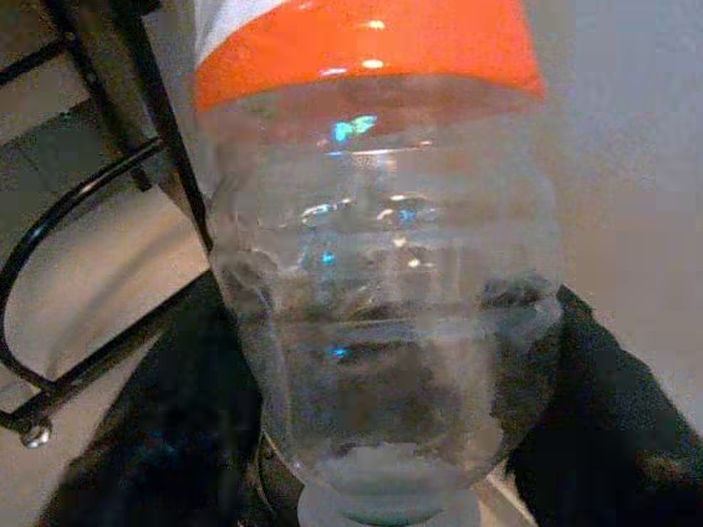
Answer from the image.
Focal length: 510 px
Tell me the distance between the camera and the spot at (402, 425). approximately 2.7 in
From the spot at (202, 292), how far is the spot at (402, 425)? approximately 1.3 in
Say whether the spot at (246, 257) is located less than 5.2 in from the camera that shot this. yes
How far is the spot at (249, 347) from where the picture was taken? approximately 2.7 in
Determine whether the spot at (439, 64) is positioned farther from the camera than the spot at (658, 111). no
